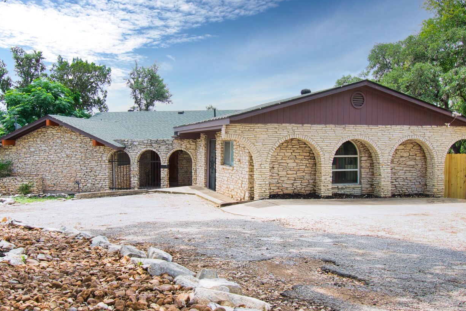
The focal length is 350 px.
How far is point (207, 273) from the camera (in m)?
3.717
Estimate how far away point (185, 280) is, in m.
3.455
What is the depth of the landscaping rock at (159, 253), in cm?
441.8
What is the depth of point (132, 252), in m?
4.469
